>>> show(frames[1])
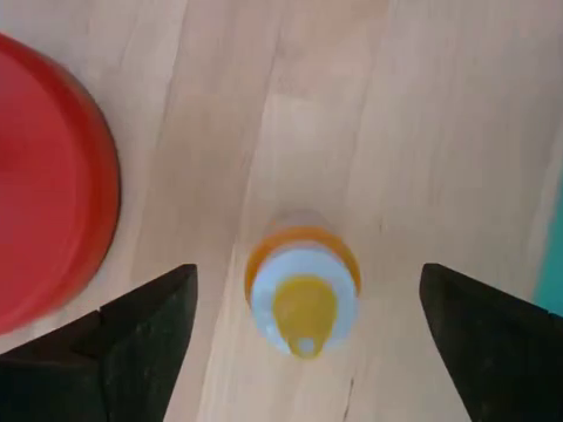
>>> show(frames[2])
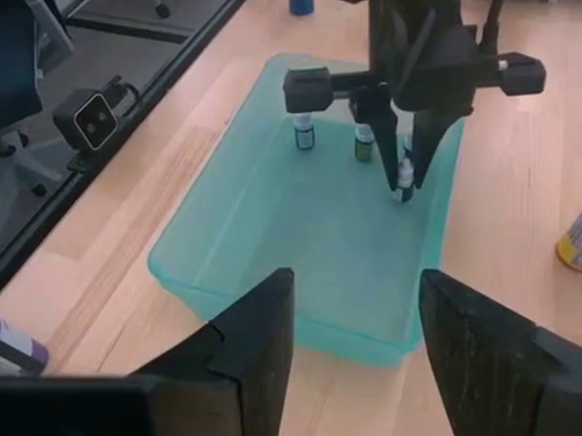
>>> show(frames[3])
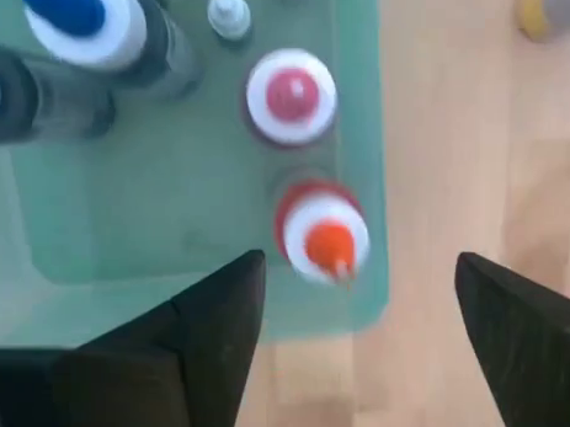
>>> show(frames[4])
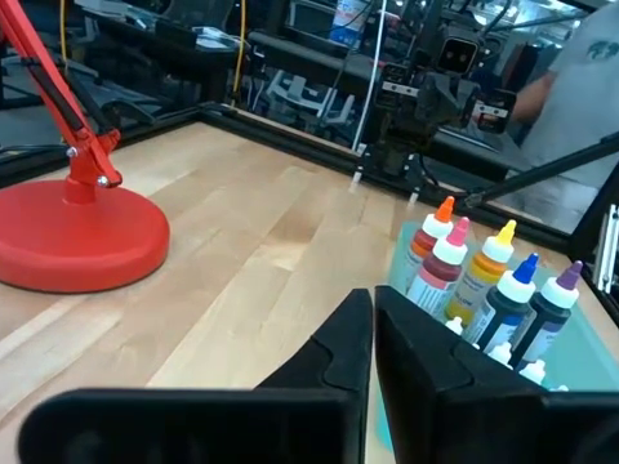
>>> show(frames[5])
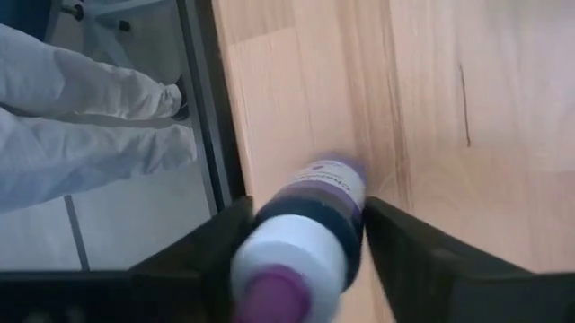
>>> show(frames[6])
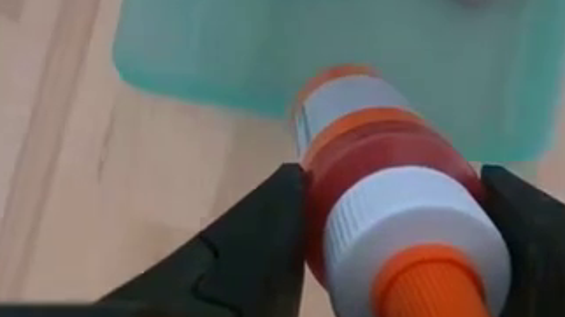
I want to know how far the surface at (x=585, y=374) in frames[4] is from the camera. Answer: approx. 34.8 cm
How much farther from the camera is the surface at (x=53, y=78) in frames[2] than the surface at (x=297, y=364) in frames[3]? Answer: 178.0 cm
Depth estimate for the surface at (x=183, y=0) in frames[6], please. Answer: approx. 31.4 cm
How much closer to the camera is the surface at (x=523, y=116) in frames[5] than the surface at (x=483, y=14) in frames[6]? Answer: 15.9 cm
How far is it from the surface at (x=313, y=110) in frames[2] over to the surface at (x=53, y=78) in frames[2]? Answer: approx. 210.0 cm
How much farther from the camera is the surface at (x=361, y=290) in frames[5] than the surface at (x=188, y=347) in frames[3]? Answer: 9.6 cm
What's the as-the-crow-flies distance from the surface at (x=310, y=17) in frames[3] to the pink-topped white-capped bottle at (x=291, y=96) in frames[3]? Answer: approx. 11.1 cm
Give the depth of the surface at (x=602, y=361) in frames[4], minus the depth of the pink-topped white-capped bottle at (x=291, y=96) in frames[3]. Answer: 20.8 cm
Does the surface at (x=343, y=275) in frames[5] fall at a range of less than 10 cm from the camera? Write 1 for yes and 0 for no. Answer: 1
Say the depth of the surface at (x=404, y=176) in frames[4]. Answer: approx. 74.9 cm
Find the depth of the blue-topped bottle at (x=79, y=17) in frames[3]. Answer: approx. 11.0 cm
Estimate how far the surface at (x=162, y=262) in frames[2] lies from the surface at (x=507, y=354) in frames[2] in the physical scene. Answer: approx. 27.1 cm
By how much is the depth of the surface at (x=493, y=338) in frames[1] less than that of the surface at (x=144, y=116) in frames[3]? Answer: 14.0 cm
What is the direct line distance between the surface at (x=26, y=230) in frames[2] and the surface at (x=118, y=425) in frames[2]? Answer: approx. 42.4 cm
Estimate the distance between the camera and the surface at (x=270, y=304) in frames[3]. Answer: approx. 23.8 cm
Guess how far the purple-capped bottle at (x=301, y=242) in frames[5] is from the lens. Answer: approx. 6.6 cm
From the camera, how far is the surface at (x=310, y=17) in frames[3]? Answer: approx. 20.7 cm
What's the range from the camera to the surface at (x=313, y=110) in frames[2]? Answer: approx. 31.3 cm
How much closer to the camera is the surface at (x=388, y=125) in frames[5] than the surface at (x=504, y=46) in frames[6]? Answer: 13.6 cm
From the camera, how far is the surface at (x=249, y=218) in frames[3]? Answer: approx. 22.7 cm
